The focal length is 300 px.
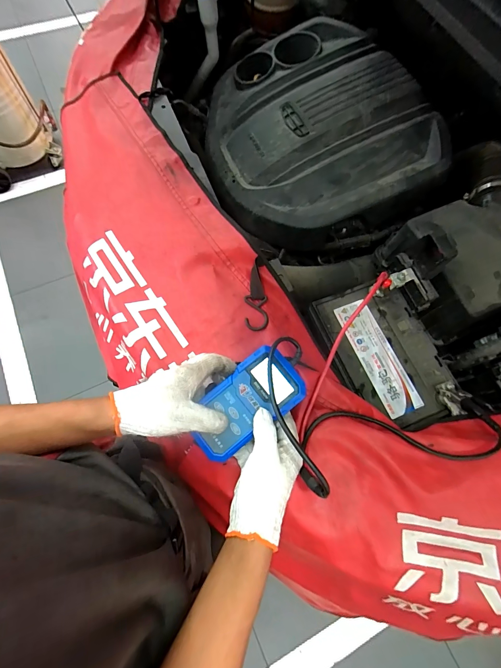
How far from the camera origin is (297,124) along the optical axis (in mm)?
702

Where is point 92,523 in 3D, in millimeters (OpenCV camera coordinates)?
(-139, 167, 267)

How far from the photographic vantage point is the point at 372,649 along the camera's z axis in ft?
4.08

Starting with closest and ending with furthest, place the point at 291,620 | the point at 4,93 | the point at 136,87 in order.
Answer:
1. the point at 136,87
2. the point at 291,620
3. the point at 4,93

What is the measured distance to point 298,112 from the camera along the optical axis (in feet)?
2.33

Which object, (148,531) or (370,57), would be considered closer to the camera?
(148,531)

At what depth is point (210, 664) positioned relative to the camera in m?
0.25

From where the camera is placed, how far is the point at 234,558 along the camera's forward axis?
28.8 cm

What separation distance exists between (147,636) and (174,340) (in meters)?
0.32

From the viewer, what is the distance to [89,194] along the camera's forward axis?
21.60 inches

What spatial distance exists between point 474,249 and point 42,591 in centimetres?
70.1

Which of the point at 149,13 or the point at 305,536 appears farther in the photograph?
the point at 149,13

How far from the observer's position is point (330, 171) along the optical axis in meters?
0.66

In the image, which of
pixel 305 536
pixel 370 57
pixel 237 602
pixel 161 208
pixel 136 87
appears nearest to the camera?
pixel 237 602

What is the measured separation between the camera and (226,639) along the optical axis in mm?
257

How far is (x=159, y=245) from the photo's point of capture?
1.597ft

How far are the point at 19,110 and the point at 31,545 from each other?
7.447 ft

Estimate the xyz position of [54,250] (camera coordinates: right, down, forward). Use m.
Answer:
(-1.271, -0.546, 1.962)

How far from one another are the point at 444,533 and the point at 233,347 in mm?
342

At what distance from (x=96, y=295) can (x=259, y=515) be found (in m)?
0.42

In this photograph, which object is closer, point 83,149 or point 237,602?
point 237,602

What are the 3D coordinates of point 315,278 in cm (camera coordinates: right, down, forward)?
(13.4, -11.4, 61.8)

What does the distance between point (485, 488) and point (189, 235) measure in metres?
0.52
